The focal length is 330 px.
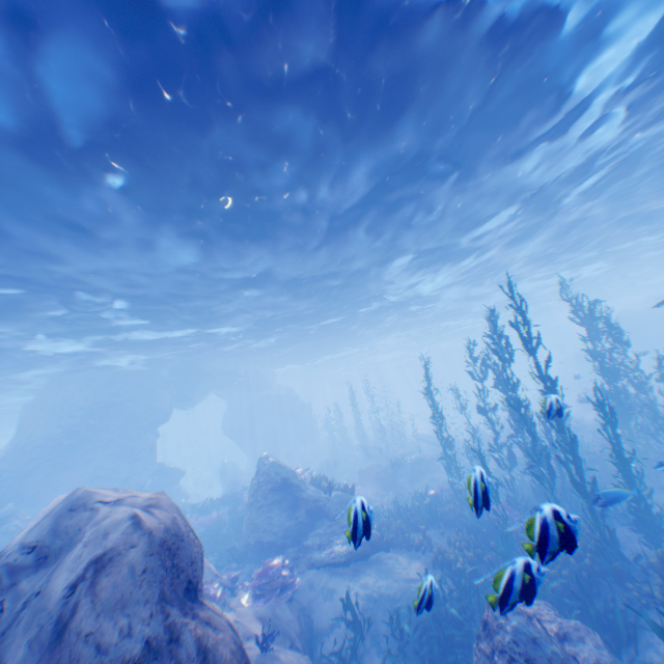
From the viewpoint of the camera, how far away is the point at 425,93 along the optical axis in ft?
26.1

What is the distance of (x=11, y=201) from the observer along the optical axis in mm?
8234

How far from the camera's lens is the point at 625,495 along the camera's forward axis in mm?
7406

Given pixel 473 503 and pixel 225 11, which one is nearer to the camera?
pixel 473 503

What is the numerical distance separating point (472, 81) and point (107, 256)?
1204 centimetres

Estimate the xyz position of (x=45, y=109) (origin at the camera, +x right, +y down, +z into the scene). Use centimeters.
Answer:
(-548, -425, 634)

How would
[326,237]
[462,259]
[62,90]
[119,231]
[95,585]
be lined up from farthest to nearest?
[462,259]
[326,237]
[119,231]
[62,90]
[95,585]

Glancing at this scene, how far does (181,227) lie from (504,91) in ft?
32.6

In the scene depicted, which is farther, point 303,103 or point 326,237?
point 326,237

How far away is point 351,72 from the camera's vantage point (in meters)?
7.01

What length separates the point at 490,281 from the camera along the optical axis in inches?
1017

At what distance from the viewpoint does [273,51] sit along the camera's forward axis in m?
6.27

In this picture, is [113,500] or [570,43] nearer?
[113,500]

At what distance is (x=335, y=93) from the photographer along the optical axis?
741 centimetres

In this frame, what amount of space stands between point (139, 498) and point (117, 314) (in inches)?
529

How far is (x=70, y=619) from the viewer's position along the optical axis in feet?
11.4

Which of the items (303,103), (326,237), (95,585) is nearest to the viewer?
(95,585)

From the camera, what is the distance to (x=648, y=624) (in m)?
6.09

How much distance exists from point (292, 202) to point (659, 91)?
444 inches

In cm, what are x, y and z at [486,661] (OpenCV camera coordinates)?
(263, 562, 567)

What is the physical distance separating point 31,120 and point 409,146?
8.73 meters

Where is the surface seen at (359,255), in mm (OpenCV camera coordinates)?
(1313, -3643, 15859)

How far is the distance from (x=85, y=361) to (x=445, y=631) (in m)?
24.2
